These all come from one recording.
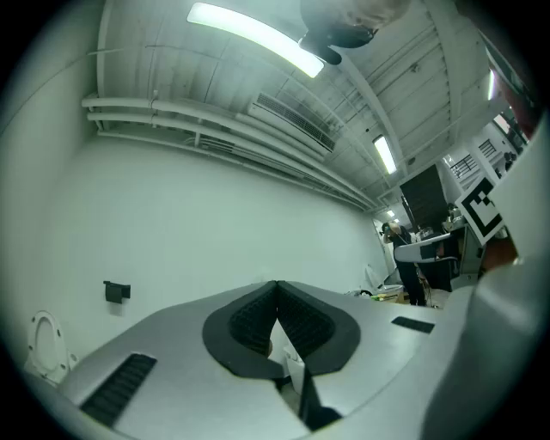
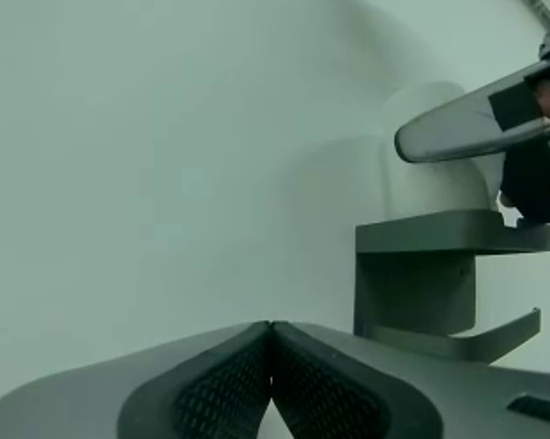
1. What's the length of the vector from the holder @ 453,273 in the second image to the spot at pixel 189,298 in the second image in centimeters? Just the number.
25
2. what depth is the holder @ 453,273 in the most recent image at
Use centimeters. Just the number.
25
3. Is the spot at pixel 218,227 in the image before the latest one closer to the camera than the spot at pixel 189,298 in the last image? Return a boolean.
false
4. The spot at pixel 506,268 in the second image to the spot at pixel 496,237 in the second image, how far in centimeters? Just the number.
26
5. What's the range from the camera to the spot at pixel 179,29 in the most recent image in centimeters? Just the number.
18
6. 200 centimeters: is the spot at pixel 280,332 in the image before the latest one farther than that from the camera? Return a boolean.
false
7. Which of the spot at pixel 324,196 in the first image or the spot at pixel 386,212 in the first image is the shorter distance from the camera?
spot at pixel 324,196 in the first image
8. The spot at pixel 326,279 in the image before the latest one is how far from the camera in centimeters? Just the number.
177
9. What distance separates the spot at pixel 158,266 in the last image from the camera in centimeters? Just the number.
16
